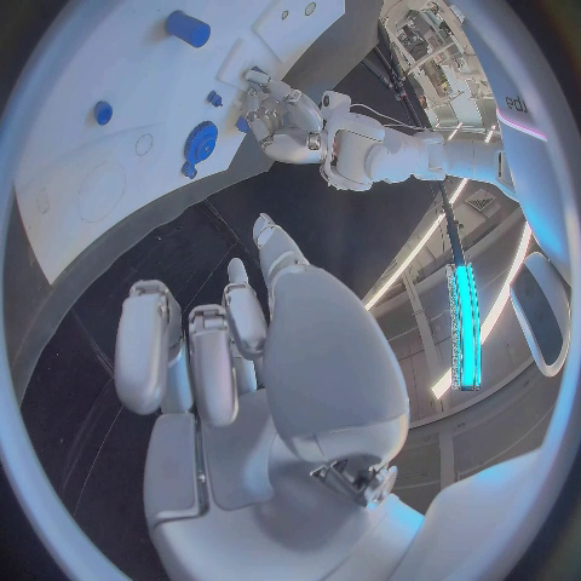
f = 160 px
the spot at pixel 350,225 distance from viewpoint	42.6 in
the spot at pixel 314,241 depth	44.1 in
the spot at pixel 375,226/the spot at pixel 210,148 farther from lens	the spot at pixel 375,226
distance the spot at pixel 341,212 to the spot at pixel 350,225	4.2 in
true distance the spot at pixel 356,210 to the spot at pixel 402,197	16.6 in
the spot at pixel 341,212 distance from lens	40.9 in
the spot at pixel 356,210 depth from viewpoint	40.7 in
viewer distance to the spot at pixel 402,197	39.1 in
